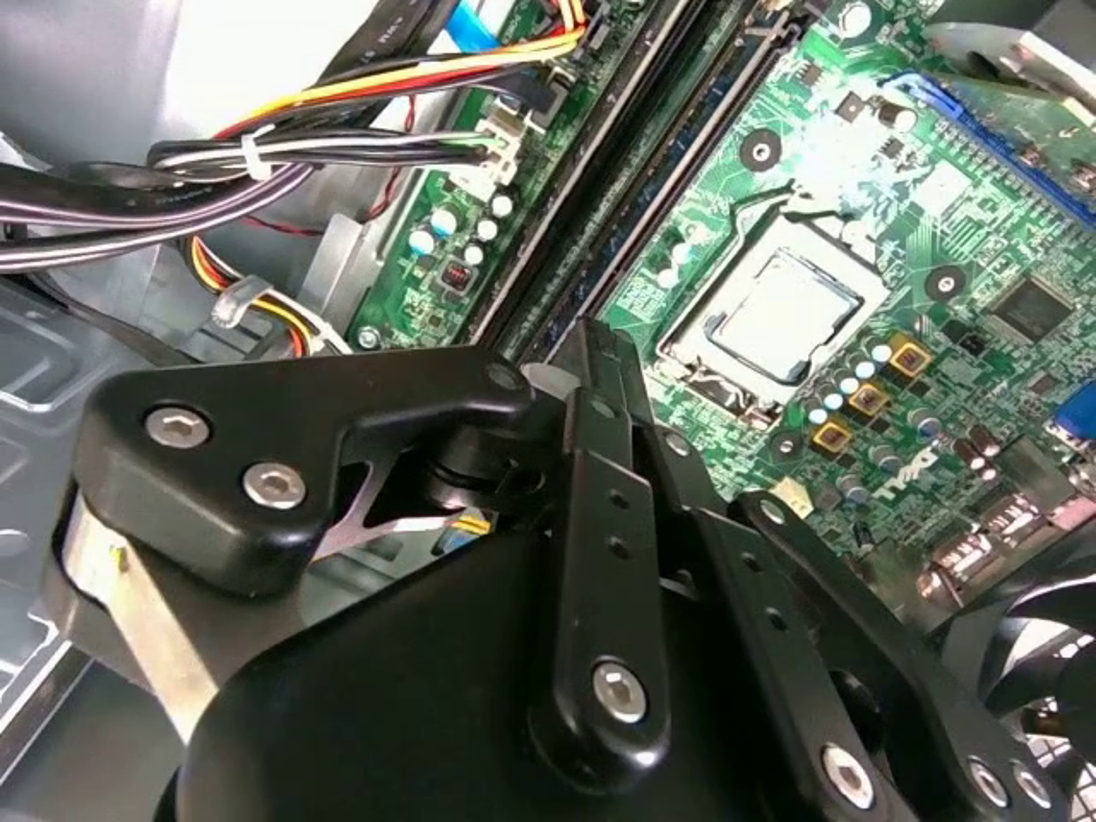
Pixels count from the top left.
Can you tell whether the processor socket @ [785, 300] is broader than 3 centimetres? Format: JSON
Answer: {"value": true}
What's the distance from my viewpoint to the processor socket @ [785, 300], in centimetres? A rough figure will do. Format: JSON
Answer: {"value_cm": 21}
